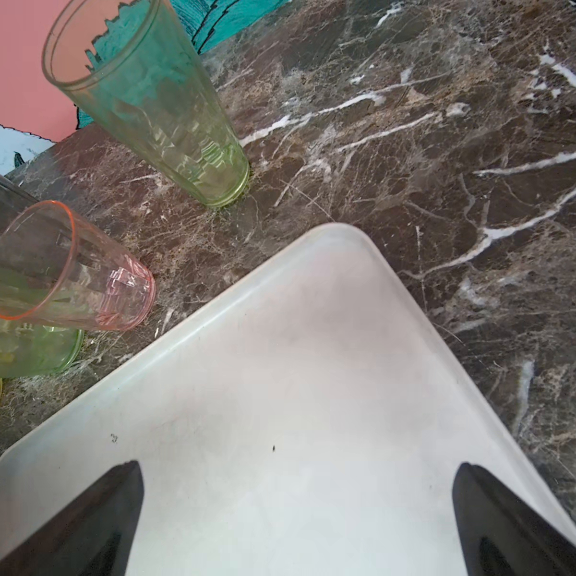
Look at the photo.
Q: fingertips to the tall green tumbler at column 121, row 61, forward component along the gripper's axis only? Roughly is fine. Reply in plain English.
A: Around 148 mm forward.
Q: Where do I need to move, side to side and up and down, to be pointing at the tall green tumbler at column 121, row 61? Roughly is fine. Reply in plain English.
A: Move 91 mm left and 116 mm up to align with the tall green tumbler at column 121, row 61.
